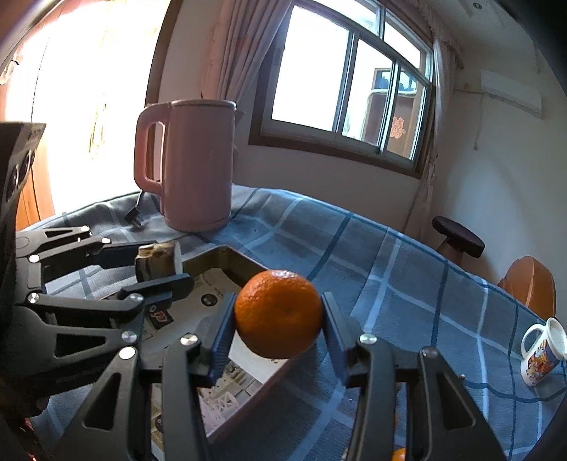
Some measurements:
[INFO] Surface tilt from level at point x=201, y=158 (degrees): 87
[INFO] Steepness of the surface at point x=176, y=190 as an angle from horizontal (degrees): 85
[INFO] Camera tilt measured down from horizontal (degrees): 26
